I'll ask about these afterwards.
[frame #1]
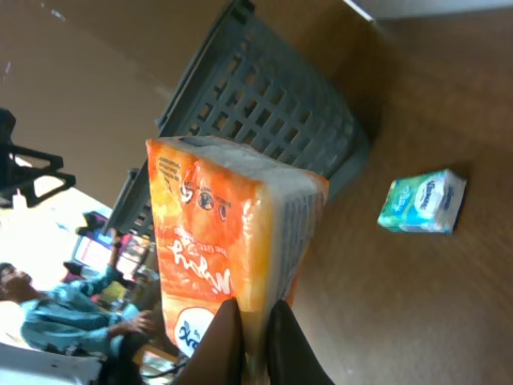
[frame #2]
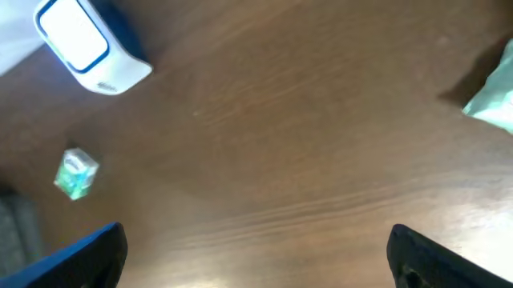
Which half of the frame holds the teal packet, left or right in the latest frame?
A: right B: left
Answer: B
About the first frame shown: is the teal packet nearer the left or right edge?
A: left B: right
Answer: B
